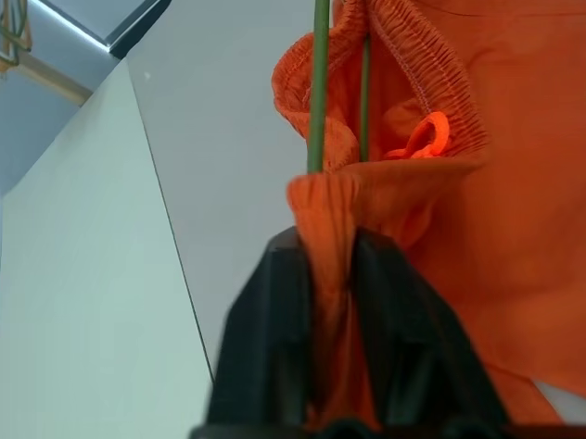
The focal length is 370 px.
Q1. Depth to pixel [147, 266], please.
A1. about 39.0cm

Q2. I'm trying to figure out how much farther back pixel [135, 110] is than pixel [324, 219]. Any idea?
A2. about 45.3cm

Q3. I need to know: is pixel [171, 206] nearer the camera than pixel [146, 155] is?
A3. yes

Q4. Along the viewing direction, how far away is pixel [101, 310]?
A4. about 41.0cm

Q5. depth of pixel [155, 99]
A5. about 50.8cm

